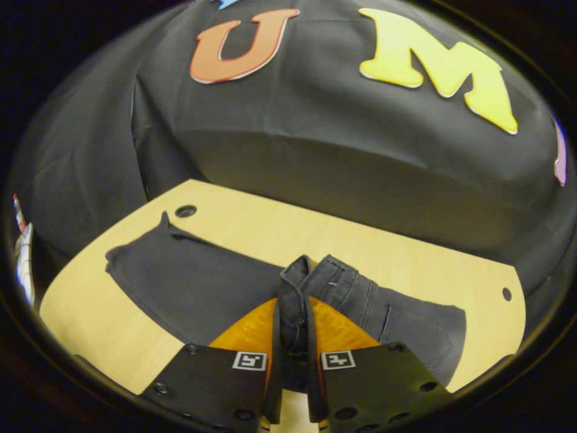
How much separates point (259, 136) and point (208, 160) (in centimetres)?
17.3

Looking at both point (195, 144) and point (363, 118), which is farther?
point (195, 144)

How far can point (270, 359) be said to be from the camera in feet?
0.21

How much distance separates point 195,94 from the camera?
34.5cm

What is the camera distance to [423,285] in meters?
0.27

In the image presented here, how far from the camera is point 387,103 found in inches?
9.71

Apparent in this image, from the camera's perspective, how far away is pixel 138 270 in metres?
0.24

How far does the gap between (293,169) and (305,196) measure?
7.5cm

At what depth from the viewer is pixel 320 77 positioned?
261 millimetres

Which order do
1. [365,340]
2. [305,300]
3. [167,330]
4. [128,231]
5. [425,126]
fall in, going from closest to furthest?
[365,340]
[305,300]
[167,330]
[425,126]
[128,231]

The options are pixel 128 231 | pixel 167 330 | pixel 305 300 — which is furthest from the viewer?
pixel 128 231

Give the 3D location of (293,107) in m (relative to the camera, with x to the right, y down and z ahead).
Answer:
(0.008, -0.233, 0.312)

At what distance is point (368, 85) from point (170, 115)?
504 millimetres

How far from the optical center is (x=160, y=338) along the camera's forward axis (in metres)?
0.16

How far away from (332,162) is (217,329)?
0.36 m

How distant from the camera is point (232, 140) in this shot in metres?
0.39

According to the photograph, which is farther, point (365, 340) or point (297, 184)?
point (297, 184)

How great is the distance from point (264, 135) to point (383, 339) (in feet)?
1.41

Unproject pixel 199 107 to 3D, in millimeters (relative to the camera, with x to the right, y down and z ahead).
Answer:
(-214, -301, 360)

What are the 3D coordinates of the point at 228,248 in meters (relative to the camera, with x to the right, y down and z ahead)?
(-0.107, 0.063, 0.329)

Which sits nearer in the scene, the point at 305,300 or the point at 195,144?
the point at 305,300

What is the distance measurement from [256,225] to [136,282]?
0.26 m

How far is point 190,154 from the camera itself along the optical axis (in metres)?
0.46
